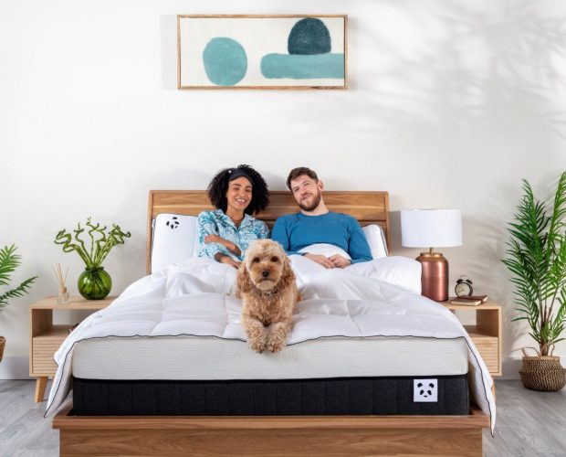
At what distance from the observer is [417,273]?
3.36 m

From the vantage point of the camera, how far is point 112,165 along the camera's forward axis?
423 centimetres

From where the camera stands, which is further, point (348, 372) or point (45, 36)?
point (45, 36)

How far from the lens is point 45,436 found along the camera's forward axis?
296 centimetres

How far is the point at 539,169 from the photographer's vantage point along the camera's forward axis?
168 inches

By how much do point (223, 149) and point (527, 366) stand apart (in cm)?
246

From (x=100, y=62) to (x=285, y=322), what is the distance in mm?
2733

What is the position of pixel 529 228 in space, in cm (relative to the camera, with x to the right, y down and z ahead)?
(159, 0, 397)

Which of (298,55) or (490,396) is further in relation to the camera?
(298,55)

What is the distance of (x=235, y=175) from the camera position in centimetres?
392

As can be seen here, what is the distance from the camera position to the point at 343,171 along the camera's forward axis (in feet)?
14.0

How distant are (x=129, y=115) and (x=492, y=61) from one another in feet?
8.34

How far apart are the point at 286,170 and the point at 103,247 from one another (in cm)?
133

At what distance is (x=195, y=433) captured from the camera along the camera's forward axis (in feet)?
7.11

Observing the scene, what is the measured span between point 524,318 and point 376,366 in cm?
222

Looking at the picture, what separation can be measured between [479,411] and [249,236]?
6.33ft

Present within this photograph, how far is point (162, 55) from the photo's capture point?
4215mm

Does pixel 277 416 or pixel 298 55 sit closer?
pixel 277 416

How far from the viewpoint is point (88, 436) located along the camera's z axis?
216 cm

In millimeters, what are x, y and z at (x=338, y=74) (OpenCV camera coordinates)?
(379, -1055, 4207)

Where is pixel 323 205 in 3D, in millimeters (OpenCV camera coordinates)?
(267, -153, 4027)
